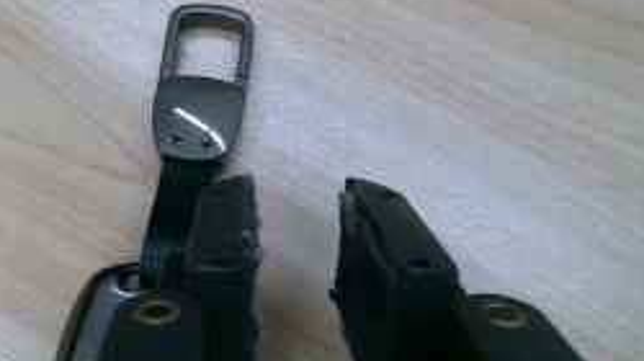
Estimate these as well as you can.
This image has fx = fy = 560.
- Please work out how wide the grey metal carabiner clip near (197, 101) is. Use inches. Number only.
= 0.7
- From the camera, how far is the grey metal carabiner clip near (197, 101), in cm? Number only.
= 12.8
